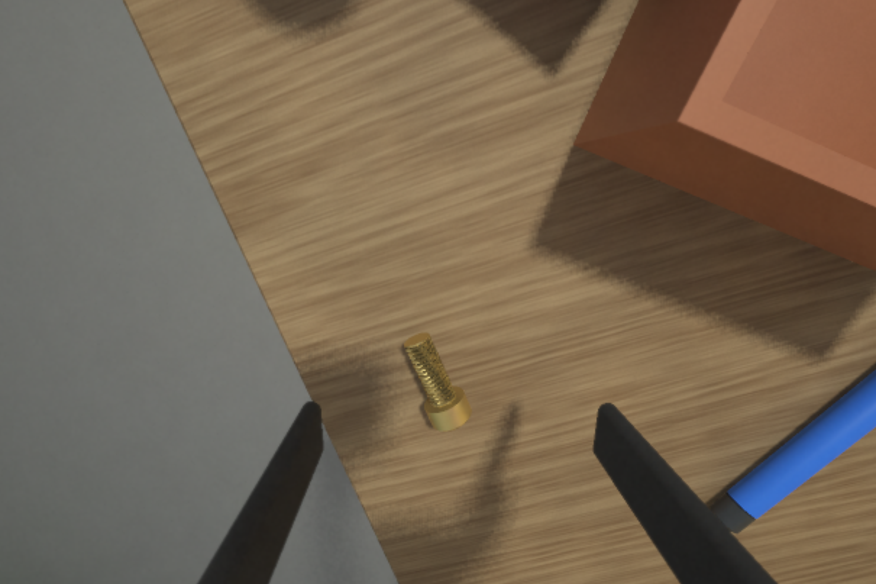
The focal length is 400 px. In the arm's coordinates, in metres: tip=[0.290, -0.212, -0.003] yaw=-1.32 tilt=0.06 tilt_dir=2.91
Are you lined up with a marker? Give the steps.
Marker: pixel (808, 451)
Where the gripper would land: (452, 342)
Error right in the picture ≈ 0.155 m
Error up in the picture ≈ -0.043 m
Picture right, in the arm's axes = (cos(yaw), sin(yaw)) = (cos(-1.32), sin(-1.32)) = (0.248, -0.969)
Picture up, in the arm's axes = (-sin(yaw), cos(yaw)) = (0.969, 0.248)
Move = error right × picture right + error up × picture up = 0.155 × (0.248, -0.969) + (-0.043) × (0.969, 0.248) = (-0.003, -0.161) m
Goal = tip + move = (0.290, -0.212) + (-0.003, -0.161) = (0.287, -0.373) m
Length of the move = √((-0.003)² + (-0.161)²) = 0.161 m
Lined up (within 0.02 m)? 0.161 ≥ 0.02, so no
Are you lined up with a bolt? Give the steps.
Bolt: pixel (438, 386)
Where the gripper would land: (452, 342)
Error right in the picture ≈ -0.005 m
Error up in the picture ≈ -0.013 m
Picture right, in the arm's axes = (cos(yaw), sin(yaw)) = (cos(-1.32), sin(-1.32)) = (0.248, -0.969)
Picture up, in the arm's axes = (-sin(yaw), cos(yaw)) = (0.969, 0.248)
Move = error right × picture right + error up × picture up = -0.005 × (0.248, -0.969) + (-0.013) × (0.969, 0.248) = (-0.014, 0.002) m
Goal = tip + move = (0.290, -0.212) + (-0.014, 0.002) = (0.276, -0.210) m
Length of the move = √((-0.014)² + 0.002²) = 0.014 m
Lined up (within 0.02 m)? 0.014 < 0.02, so yes
